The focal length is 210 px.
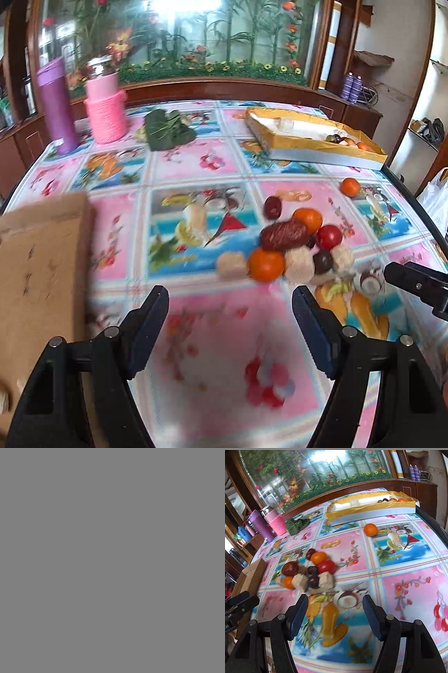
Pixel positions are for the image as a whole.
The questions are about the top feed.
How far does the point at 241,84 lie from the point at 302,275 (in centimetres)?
124.1

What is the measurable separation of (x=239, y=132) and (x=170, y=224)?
0.275m

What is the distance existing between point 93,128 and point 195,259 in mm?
363

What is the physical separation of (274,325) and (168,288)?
3.88 inches

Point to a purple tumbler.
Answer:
(56, 104)

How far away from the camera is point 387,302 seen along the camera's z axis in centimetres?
17.2

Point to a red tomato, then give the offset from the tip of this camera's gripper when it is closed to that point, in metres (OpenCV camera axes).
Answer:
(329,237), offset (0.108, -0.026, 0.076)

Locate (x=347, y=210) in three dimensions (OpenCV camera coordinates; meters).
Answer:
(0.178, -0.021, 0.270)

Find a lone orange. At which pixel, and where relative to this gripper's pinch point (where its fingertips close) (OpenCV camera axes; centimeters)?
(350, 187), offset (18.8, -9.8, 15.0)

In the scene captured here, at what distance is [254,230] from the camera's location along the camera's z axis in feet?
0.764

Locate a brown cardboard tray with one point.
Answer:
(32, 275)

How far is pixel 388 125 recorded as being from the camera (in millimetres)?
1105

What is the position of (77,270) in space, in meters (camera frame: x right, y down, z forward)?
(-0.135, 0.041, 0.156)

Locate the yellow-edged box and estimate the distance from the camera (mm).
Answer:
(315, 141), 309 mm

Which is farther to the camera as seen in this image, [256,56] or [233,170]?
[256,56]

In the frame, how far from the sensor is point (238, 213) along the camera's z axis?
0.249 m

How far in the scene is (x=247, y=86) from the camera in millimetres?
1071

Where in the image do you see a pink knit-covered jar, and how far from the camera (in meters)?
[105,107], 0.314 meters

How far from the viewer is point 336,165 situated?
358 mm

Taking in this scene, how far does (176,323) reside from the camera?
6.25 inches

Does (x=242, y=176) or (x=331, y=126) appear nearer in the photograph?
(x=242, y=176)

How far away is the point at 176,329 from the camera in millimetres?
155

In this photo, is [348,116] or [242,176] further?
[348,116]
